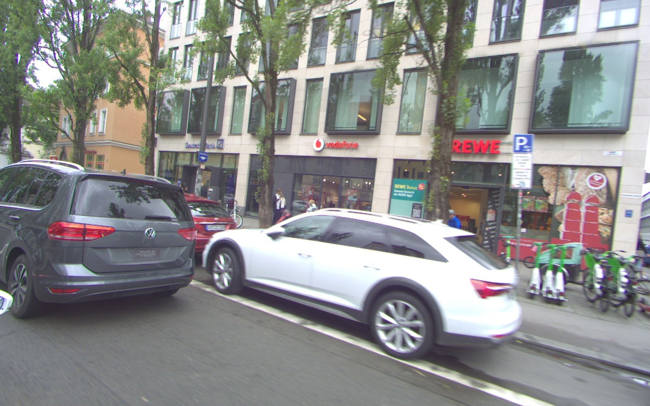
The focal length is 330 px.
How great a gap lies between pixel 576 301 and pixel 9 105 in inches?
1654

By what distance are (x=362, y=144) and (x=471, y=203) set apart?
13.8 meters

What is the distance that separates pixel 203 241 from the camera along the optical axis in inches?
162

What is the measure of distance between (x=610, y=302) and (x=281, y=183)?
16.4 metres

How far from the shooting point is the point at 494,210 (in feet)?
47.8

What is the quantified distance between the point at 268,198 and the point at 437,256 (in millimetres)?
9257

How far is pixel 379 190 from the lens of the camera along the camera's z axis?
16.8m

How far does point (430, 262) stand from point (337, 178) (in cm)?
1692

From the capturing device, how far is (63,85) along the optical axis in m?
21.0

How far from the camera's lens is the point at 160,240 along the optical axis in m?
3.56

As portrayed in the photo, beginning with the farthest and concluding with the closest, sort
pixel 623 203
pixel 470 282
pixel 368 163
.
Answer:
pixel 368 163 → pixel 623 203 → pixel 470 282

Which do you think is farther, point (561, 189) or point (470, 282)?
point (561, 189)

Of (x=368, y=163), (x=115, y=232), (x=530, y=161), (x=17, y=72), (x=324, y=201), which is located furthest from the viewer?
(x=17, y=72)

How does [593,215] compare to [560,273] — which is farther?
[593,215]

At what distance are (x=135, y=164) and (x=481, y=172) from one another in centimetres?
3340

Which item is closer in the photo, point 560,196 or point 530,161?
point 530,161

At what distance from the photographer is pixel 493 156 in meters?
14.3

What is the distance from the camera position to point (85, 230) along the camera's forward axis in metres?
3.09

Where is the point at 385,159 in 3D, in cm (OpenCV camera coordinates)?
(297, -252, 1676)

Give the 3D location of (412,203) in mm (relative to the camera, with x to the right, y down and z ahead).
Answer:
(4164, -405, 16178)

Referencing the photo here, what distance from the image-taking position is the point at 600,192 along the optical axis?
41.5 ft

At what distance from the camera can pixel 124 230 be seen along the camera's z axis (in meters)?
3.30

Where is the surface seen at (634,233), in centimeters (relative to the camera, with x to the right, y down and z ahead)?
(1104, 73, 1197)
